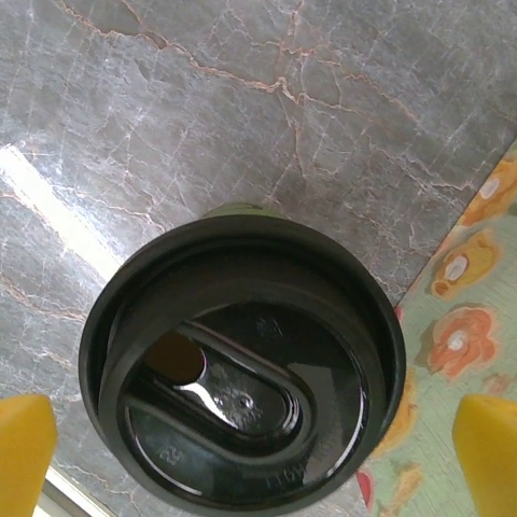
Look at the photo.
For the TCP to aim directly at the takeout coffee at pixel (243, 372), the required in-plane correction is 0.3 cm to the left and 0.1 cm up.
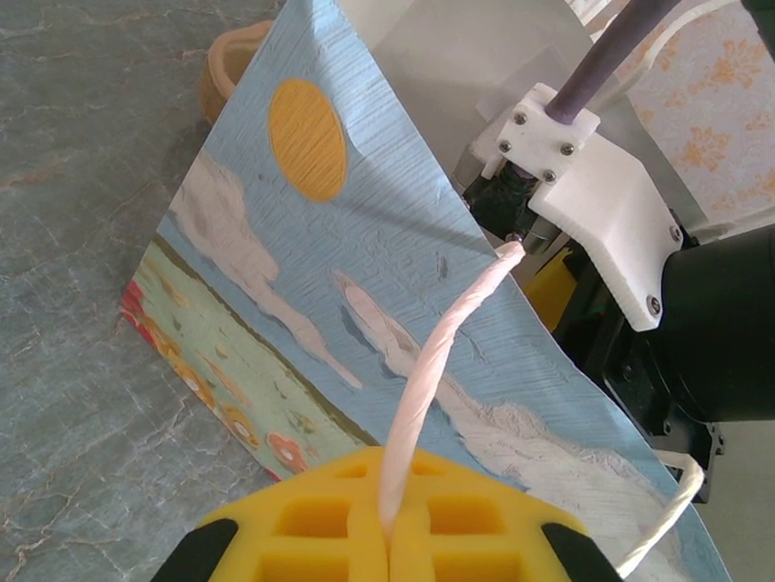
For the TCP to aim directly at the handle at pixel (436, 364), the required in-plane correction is 0.8 cm to the right and 2.8 cm up.
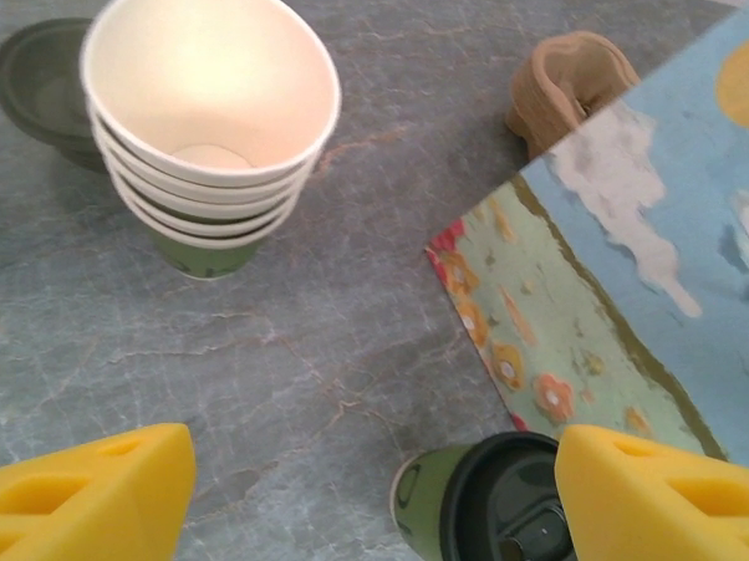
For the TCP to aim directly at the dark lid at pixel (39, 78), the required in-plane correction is 19.5 cm to the left and 4.7 cm up.
